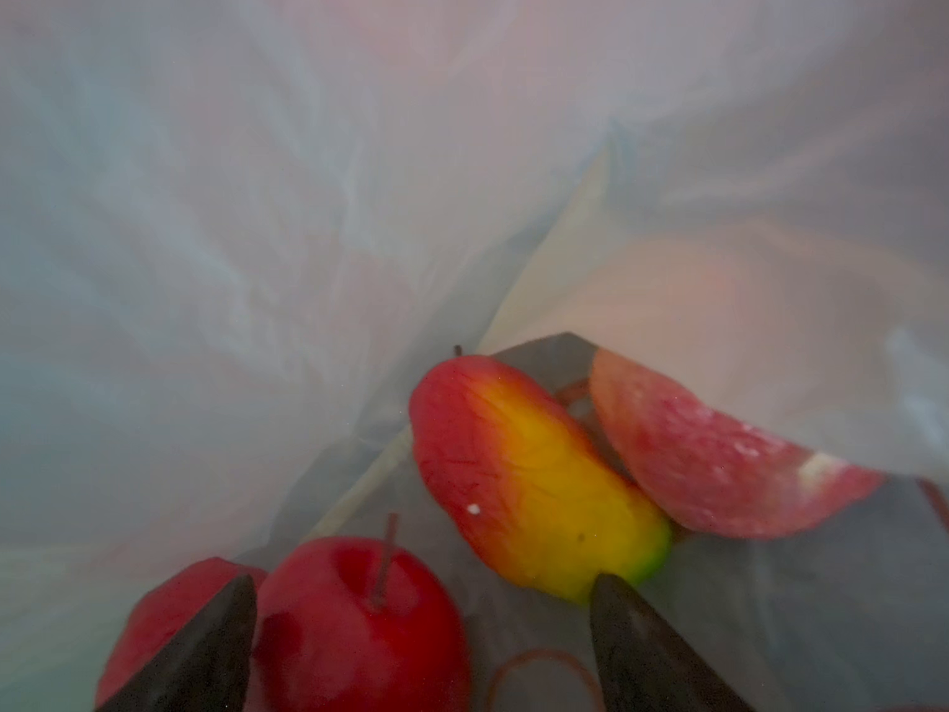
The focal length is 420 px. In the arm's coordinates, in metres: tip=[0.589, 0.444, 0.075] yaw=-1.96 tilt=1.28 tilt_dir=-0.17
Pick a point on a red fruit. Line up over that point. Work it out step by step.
Red fruit: pixel (343, 656)
Going straight down, the gripper lands at: (509, 627)
Gap right in the image: about -0.017 m
Gap up in the image: about -0.011 m
Image right, in the arm's axes = (cos(yaw), sin(yaw)) = (cos(-1.96), sin(-1.96)) = (-0.379, -0.925)
Image up, in the arm's axes = (-sin(yaw), cos(yaw)) = (0.925, -0.379)
Move = gap right * image right + gap up * image up = -0.017 * (-0.379, -0.925) + (-0.011) * (0.925, -0.379) = (-0.004, 0.020) m
New position = tip + move = (0.589, 0.444) + (-0.004, 0.020) = (0.585, 0.464) m
Length of the move = sqrt((-0.004)^2 + 0.020^2) = 0.02040 m
Lined up to begin with (within 0.02 m)? 0.02040 >= 0.02, so no
